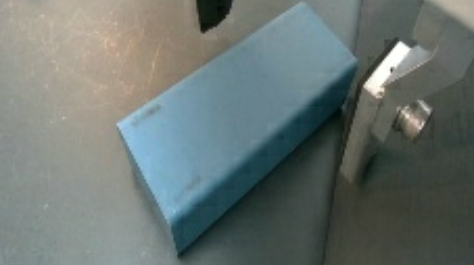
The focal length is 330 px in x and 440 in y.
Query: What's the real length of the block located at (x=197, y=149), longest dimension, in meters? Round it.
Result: About 0.10 m
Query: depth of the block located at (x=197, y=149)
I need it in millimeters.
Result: About 123 mm
